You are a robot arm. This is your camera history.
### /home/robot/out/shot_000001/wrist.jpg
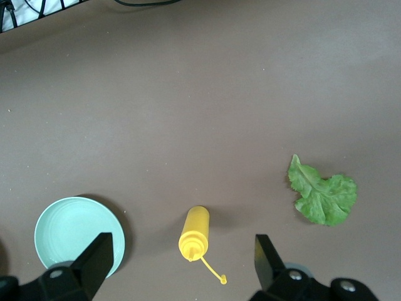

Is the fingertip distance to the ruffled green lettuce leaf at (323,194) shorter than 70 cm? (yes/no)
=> Yes
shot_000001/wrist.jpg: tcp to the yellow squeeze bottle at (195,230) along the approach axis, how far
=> 22.0 cm
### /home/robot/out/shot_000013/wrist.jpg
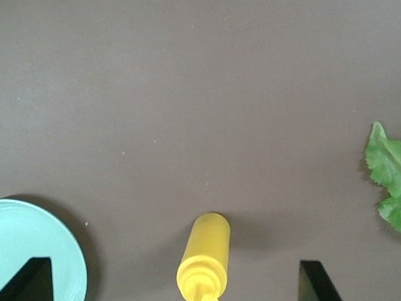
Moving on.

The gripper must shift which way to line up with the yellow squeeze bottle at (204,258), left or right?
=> Right
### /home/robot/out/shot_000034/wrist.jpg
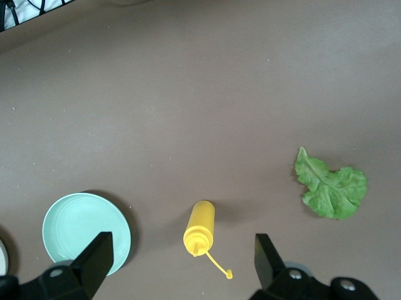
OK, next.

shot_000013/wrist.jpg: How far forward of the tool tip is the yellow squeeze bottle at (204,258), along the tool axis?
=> 21.9 cm
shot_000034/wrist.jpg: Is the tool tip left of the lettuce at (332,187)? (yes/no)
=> Yes
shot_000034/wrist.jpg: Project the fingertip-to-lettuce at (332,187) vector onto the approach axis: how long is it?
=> 31.4 cm
